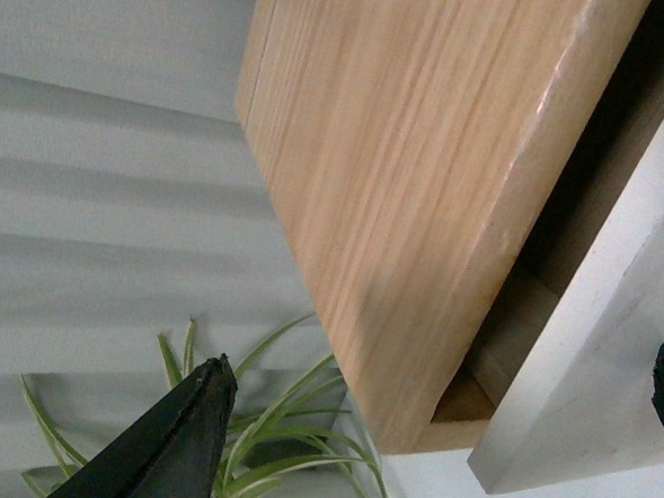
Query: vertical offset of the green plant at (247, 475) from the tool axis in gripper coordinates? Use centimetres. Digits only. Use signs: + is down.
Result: 34.2
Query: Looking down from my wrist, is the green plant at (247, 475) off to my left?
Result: yes
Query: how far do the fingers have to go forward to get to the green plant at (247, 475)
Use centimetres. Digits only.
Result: 21.7
